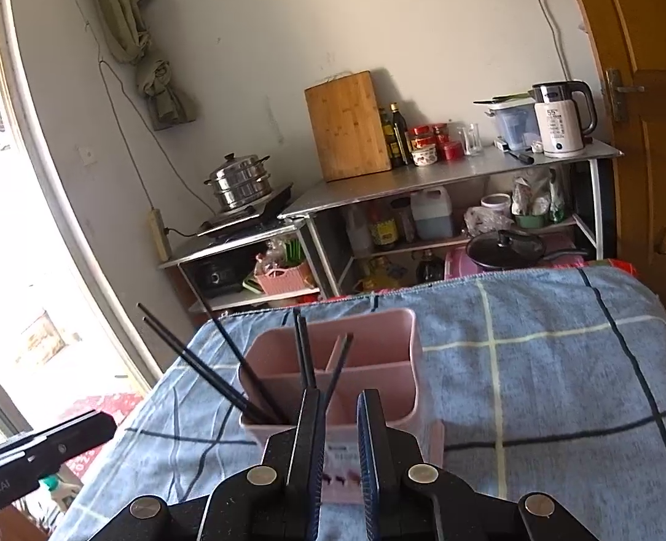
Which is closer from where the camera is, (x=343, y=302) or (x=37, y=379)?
(x=343, y=302)

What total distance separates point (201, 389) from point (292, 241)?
0.995 m

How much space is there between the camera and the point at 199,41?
1.542m

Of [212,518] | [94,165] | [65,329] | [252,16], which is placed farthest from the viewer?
[65,329]

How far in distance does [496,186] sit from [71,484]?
6.814 ft

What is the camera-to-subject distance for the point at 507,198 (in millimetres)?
1449

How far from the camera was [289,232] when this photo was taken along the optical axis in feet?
4.452

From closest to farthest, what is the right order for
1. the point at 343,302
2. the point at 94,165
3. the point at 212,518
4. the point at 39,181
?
1. the point at 212,518
2. the point at 343,302
3. the point at 39,181
4. the point at 94,165

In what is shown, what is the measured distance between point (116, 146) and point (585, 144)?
1835 millimetres

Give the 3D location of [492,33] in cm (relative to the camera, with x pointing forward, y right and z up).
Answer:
(122.8, 63.9, 99.0)

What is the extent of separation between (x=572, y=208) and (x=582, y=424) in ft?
4.491

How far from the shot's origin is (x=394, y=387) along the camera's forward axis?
0.279 metres

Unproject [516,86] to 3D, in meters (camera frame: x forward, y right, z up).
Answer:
(1.301, 0.746, 0.778)

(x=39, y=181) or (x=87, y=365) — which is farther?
(x=87, y=365)

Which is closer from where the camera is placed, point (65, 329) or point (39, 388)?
point (39, 388)

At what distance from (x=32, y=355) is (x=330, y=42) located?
156.54 inches

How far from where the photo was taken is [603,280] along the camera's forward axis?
436 millimetres

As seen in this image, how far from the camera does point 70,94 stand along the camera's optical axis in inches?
46.61

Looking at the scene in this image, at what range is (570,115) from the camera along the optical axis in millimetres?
922

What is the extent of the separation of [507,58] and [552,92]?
1.539ft

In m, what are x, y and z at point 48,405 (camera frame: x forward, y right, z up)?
(2.275, -2.316, -1.022)

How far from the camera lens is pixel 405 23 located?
4.327 feet

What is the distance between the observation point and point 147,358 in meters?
1.497
